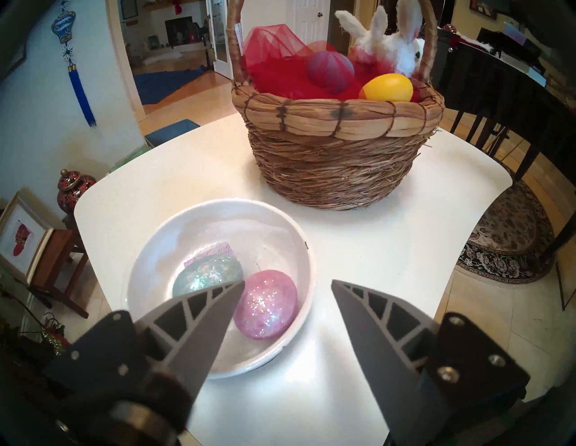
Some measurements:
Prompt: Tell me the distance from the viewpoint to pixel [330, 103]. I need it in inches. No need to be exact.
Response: 6 in

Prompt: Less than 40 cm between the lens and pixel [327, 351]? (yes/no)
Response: yes

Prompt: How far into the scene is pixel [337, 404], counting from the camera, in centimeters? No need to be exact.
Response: 14 cm

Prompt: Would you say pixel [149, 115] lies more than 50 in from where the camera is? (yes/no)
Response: yes

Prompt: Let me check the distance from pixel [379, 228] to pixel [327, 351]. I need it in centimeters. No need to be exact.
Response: 14 cm

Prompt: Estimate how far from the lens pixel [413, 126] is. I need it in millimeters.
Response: 167 mm

